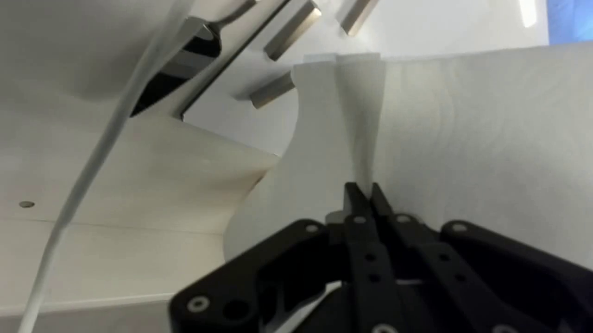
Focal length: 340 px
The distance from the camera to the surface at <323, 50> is 35.5 centimetres.
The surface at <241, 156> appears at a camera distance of 45.8 centimetres.
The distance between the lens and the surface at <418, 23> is 37.1 centimetres.
